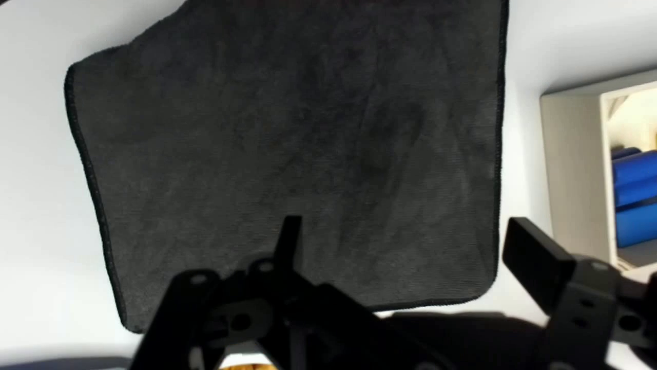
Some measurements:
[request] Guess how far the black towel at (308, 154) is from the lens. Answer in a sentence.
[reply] It's roughly 29.0 cm from the lens.
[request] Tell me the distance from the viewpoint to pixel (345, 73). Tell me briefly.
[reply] Depth: 28.0 cm.
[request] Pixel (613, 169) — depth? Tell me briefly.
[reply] Approximately 28.6 cm.
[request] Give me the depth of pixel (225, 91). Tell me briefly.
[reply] Roughly 27.4 cm from the viewpoint.
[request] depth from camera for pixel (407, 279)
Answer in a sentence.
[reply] I'd say 32.1 cm.
